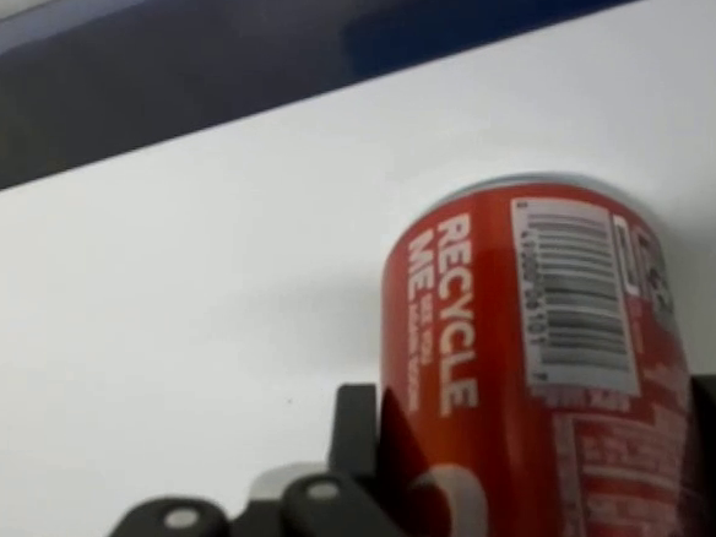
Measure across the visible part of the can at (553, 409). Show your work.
Actual size ≈ 5.2 cm
Edges: (381, 444), (689, 382)
Apparent size = sqrt((689 - 381)^2 + (444 - 382)^2) = 314 px
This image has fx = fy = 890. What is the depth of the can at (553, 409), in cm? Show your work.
Distance from the camera = focal length * actual size / apparent size = 890 * 5.2 / 314 = 14.7 cm
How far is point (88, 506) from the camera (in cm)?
28.5
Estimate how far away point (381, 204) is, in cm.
16.8
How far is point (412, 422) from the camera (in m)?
0.148
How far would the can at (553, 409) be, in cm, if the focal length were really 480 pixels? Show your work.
Distance from the camera = focal length * actual size / apparent size = 480 * 5.2 / 314 = 7.9 cm
